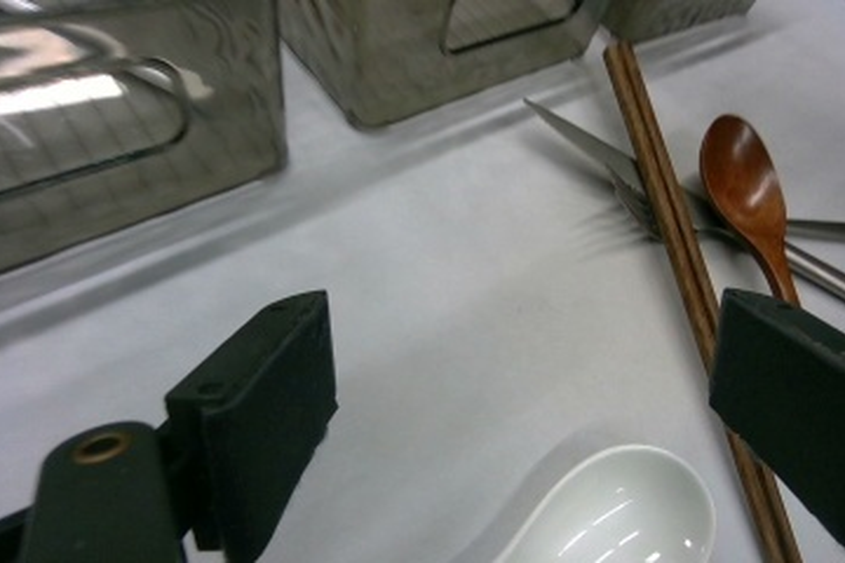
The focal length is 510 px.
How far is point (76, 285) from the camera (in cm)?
15.6
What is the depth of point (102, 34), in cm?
11.7
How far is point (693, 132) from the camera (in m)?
0.28
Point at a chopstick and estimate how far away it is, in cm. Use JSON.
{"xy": [761, 491], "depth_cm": 17.3}
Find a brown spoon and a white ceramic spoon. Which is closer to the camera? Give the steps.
Brown spoon: at (740, 181), depth ≈ 23.1 cm
White ceramic spoon: at (627, 510), depth ≈ 15.8 cm
Compare the depths: 15.8 < 23.1
Answer: white ceramic spoon
